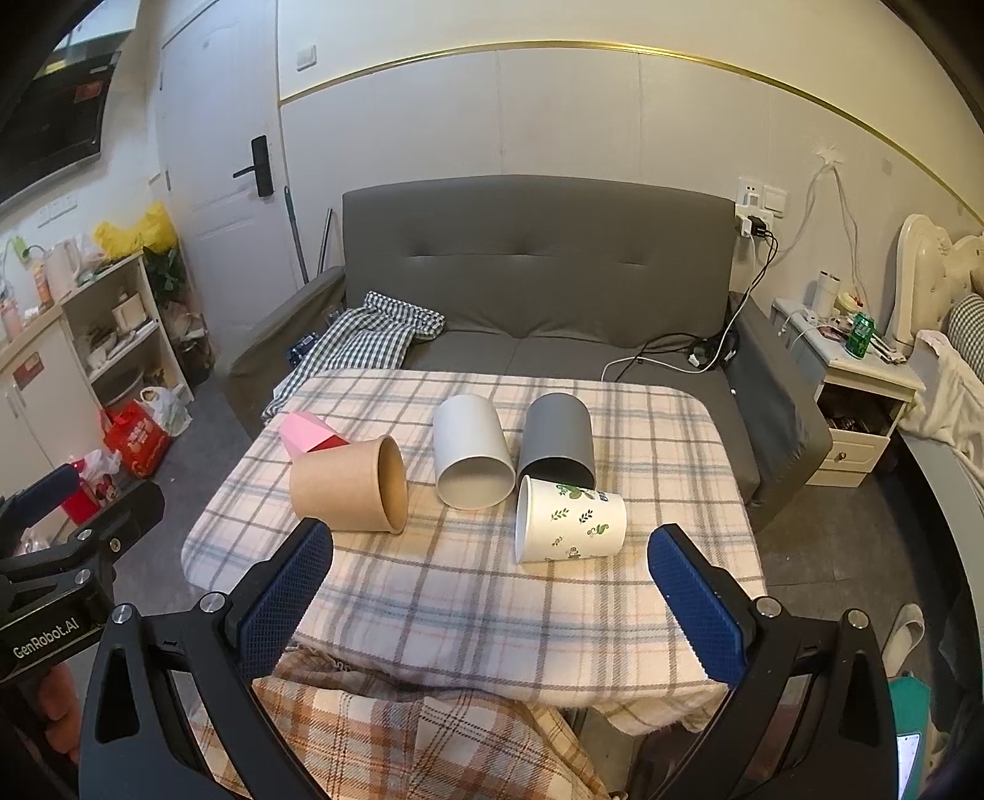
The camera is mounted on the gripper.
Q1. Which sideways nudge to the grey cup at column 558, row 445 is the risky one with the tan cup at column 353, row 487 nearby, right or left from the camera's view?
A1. Left.

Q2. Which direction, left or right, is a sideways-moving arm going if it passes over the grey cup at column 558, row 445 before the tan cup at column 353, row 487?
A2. Left.

